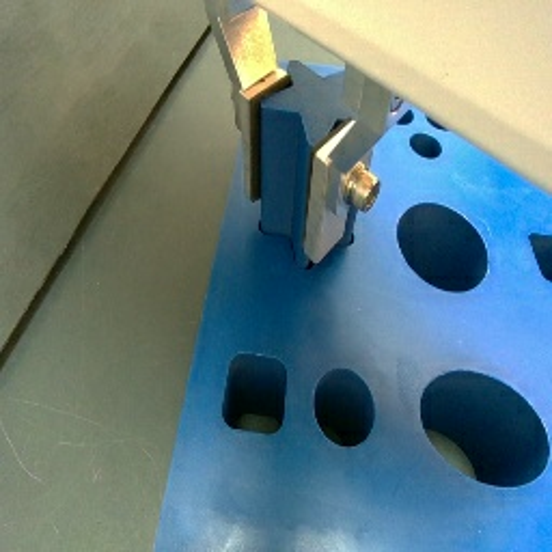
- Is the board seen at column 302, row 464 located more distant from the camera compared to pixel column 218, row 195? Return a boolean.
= false
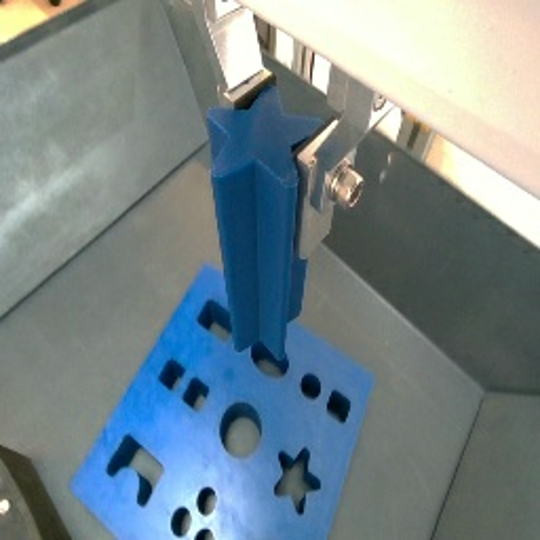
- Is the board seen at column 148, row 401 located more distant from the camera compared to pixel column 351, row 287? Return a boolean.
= false
